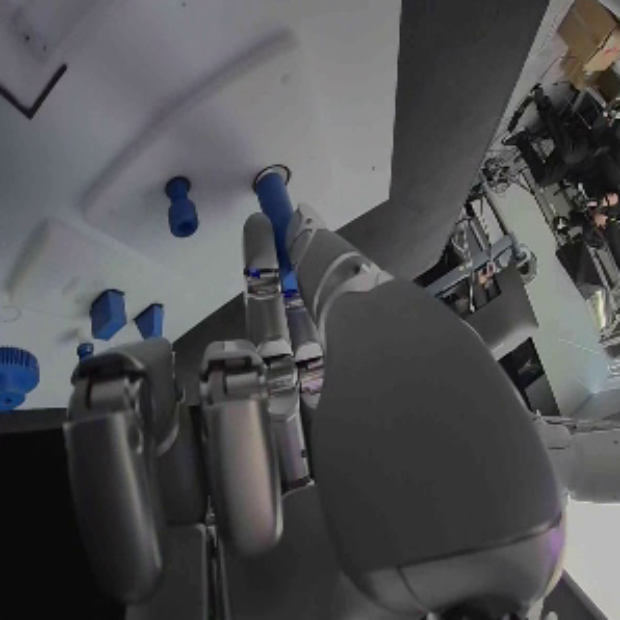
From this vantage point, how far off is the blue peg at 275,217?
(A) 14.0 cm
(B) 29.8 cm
A
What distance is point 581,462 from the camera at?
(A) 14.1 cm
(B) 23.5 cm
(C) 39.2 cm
B
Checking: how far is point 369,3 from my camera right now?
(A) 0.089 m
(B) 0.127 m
A
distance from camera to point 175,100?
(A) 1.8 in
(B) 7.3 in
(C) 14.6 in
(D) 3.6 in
D
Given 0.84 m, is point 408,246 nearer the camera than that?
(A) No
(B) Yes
B
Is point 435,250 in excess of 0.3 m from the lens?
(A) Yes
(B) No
A
